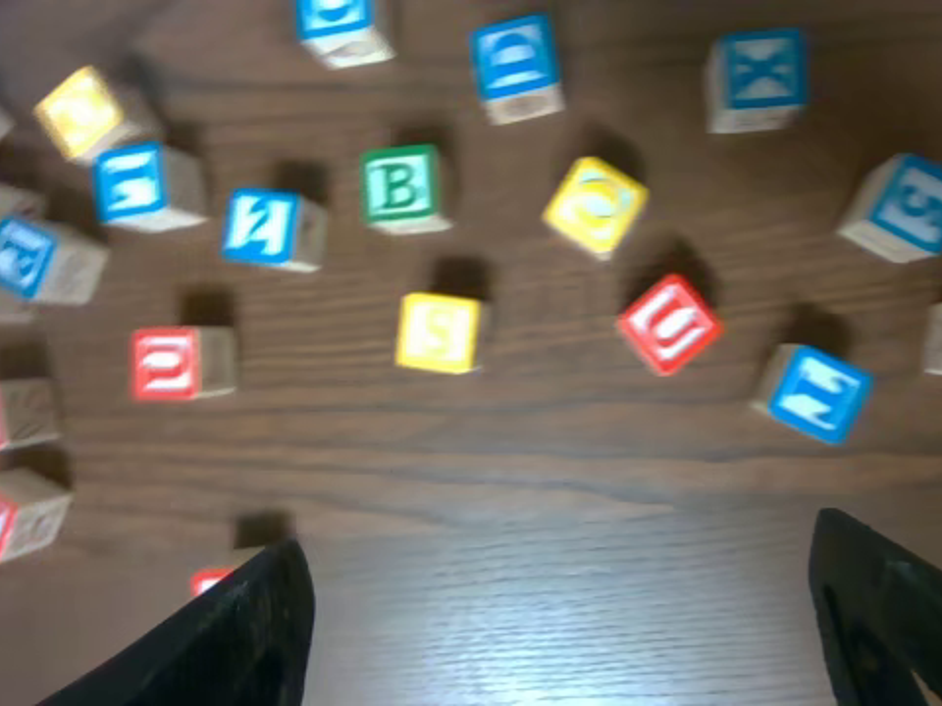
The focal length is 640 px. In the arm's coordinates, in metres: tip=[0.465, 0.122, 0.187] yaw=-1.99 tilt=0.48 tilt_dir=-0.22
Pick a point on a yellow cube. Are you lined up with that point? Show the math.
Yellow cube: pixel (593, 212)
Going straight down, the gripper lands at: (587, 445)
Gap right in the image ≈ 0.003 m
Gap up in the image ≈ 0.096 m
Image right, in the arm's axes = (cos(yaw), sin(yaw)) = (cos(-1.99), sin(-1.99)) = (-0.407, -0.913)
Image up, in the arm's axes = (-sin(yaw), cos(yaw)) = (0.913, -0.407)
Move = gap right * image right + gap up * image up = 0.003 * (-0.407, -0.913) + 0.096 * (0.913, -0.407) = (0.086, -0.042) m
New position = tip + move = (0.465, 0.122) + (0.086, -0.042) = (0.551, 0.080) m
Distance to move = sqrt(0.086^2 + (-0.042)^2) = 0.096 m
Lined up (within 0.02 m)? 0.096 >= 0.02, so no
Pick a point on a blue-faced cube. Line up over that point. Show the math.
Blue-faced cube: pixel (907, 212)
Going straight down, the gripper lands at: (587, 445)
Gap right in the image ≈ 0.123 m
Gap up in the image ≈ 0.093 m
Image right, in the arm's axes = (cos(yaw), sin(yaw)) = (cos(-1.99), sin(-1.99)) = (-0.407, -0.913)
Image up, in the arm's axes = (-sin(yaw), cos(yaw)) = (0.913, -0.407)
Move = gap right * image right + gap up * image up = 0.123 * (-0.407, -0.913) + 0.093 * (0.913, -0.407) = (0.035, -0.150) m
New position = tip + move = (0.465, 0.122) + (0.035, -0.150) = (0.500, -0.028) m
Distance to move = sqrt(0.035^2 + (-0.150)^2) = 0.154 m
Lined up before the move (within 0.02 m)? 0.154 >= 0.02, so no
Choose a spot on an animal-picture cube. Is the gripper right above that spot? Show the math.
Animal-picture cube: pixel (758, 67)
Going straight down, the gripper lands at: (587, 445)
Gap right in the image ≈ 0.068 m
Gap up in the image ≈ 0.151 m
Image right, in the arm's axes = (cos(yaw), sin(yaw)) = (cos(-1.99), sin(-1.99)) = (-0.407, -0.913)
Image up, in the arm's axes = (-sin(yaw), cos(yaw)) = (0.913, -0.407)
Move = gap right * image right + gap up * image up = 0.068 * (-0.407, -0.913) + 0.151 * (0.913, -0.407) = (0.110, -0.124) m
New position = tip + move = (0.465, 0.122) + (0.110, -0.124) = (0.575, -0.002) m
Distance to move = sqrt(0.110^2 + (-0.124)^2) = 0.166 m
Lined up (within 0.02 m)? 0.166 >= 0.02, so no
